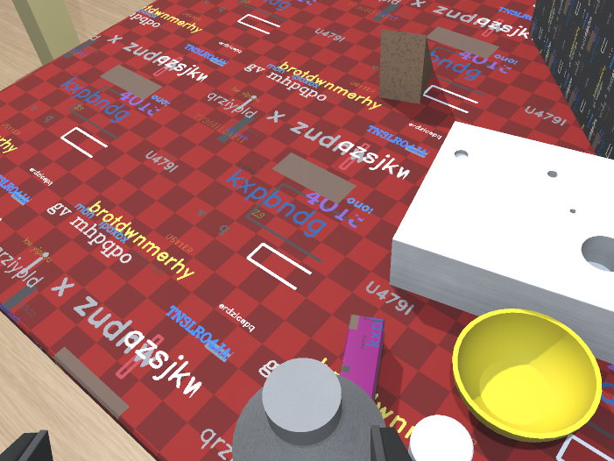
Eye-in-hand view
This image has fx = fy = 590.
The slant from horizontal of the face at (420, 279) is 90 deg.
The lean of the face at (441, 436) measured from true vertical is 90 deg.
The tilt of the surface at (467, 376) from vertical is 38 deg.
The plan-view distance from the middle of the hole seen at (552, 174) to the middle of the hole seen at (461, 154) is 7 centimetres.
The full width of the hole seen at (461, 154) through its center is 1 centimetre.
